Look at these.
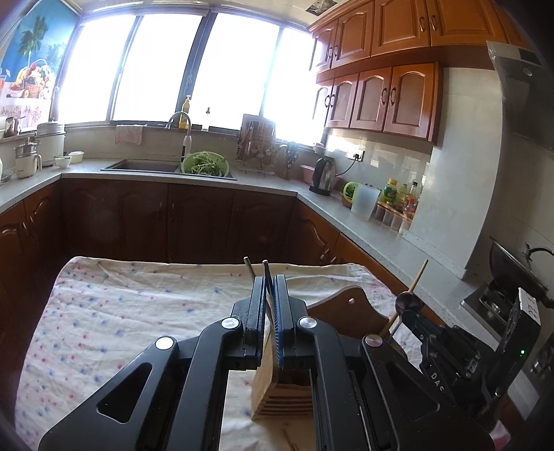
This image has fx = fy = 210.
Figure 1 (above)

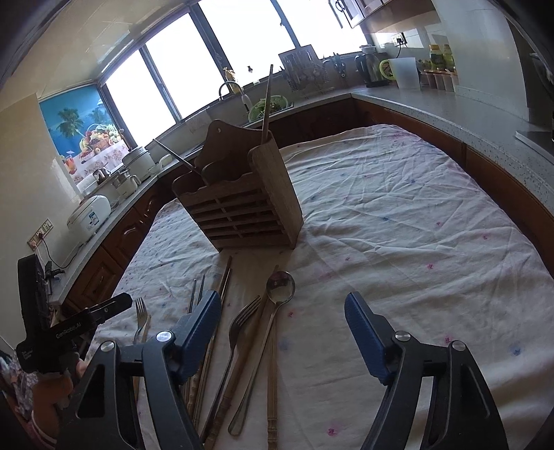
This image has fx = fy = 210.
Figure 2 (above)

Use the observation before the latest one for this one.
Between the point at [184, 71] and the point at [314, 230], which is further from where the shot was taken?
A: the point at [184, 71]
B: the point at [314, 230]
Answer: A
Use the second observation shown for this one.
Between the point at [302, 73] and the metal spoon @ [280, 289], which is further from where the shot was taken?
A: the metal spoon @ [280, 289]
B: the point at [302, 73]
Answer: B
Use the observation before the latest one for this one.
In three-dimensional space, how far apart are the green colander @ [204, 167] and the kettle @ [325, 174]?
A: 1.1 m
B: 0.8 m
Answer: B
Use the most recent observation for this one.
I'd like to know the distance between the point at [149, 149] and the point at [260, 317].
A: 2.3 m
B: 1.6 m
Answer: A
